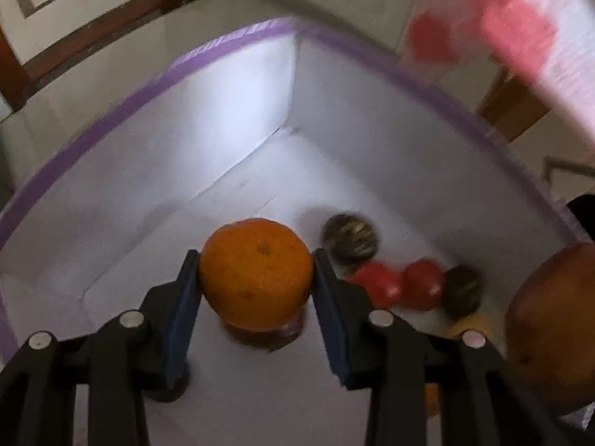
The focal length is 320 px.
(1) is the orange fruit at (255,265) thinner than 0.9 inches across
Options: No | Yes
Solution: No
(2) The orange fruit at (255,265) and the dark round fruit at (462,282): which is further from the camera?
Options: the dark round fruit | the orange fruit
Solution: the dark round fruit
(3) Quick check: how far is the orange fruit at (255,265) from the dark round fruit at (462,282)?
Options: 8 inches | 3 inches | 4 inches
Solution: 8 inches
